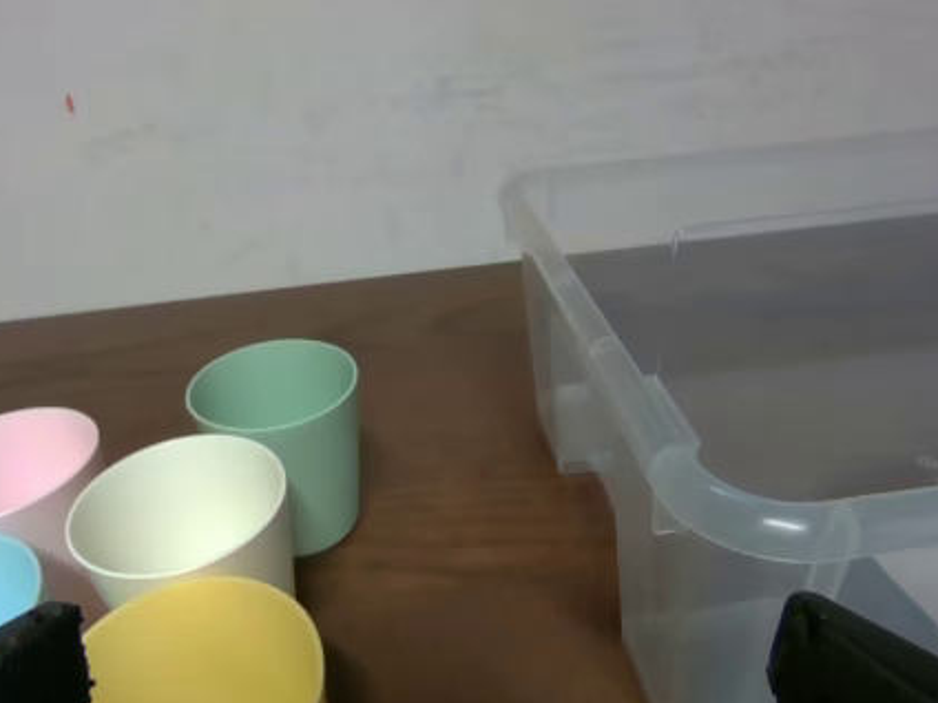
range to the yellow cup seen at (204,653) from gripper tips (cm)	15.5
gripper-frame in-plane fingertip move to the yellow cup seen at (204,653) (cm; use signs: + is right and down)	-6.6, 10.4
